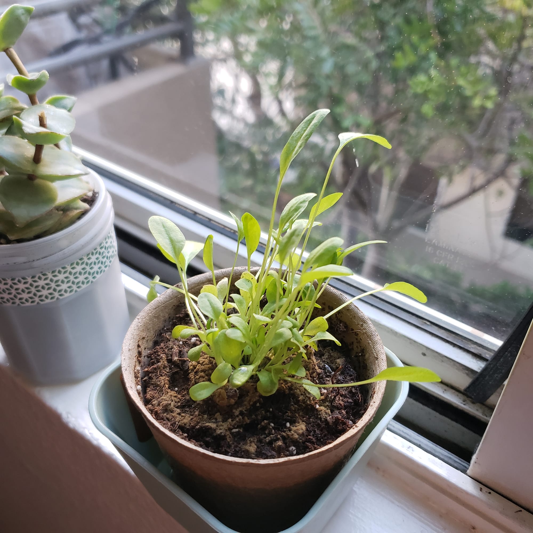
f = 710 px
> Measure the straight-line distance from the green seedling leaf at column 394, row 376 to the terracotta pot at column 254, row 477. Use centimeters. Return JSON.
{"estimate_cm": 6.6}
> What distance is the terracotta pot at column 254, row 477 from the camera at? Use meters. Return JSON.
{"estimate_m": 0.275}
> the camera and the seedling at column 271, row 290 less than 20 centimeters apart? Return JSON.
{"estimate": false}
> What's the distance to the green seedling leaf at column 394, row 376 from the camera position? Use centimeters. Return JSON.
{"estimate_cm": 27.1}
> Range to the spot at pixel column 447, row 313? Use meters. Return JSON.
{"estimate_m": 0.391}
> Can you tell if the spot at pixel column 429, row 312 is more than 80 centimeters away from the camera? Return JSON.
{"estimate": false}
